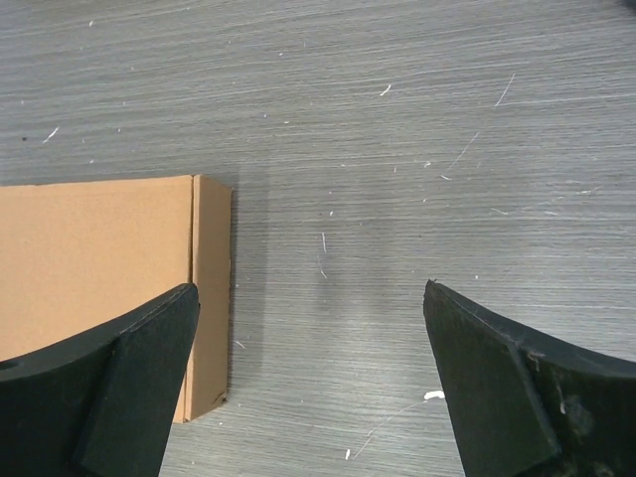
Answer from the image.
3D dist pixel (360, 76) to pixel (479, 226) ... 15.9 cm
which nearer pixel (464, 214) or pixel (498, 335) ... pixel (498, 335)
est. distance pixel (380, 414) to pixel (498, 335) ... 24.4 cm
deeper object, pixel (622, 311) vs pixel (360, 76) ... pixel (360, 76)
